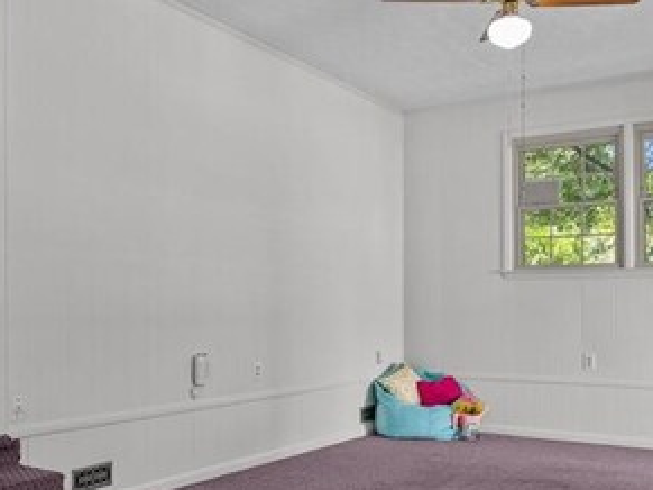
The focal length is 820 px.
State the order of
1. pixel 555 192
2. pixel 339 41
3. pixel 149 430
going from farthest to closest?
1. pixel 555 192
2. pixel 339 41
3. pixel 149 430

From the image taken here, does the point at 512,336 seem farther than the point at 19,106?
Yes

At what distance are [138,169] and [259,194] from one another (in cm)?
117

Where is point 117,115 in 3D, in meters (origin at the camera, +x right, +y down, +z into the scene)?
(-1.12, -0.68, 4.43)

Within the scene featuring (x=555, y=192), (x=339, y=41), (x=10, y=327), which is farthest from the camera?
(x=555, y=192)

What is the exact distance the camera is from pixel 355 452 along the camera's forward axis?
19.0 feet

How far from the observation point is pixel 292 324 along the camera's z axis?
19.1ft

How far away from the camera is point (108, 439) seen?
4213mm

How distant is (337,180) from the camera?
6.47m

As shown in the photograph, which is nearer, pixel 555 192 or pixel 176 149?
pixel 176 149

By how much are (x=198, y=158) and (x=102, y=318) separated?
123cm

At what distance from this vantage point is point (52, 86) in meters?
4.08

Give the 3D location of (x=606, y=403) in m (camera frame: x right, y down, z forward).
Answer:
(2.16, 1.23, 6.32)

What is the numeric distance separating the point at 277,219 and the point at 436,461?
198 centimetres

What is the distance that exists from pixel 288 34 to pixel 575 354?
3.29 metres

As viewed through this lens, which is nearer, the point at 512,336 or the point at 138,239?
the point at 138,239

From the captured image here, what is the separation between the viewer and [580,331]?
6.48 m

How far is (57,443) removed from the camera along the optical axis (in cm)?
392

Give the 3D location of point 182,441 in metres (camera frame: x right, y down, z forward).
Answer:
(-0.84, 1.15, 4.72)

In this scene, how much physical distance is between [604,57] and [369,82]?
172 centimetres

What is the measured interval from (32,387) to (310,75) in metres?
3.27

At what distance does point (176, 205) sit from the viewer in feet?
15.7

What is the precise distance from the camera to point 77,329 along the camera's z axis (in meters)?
4.10
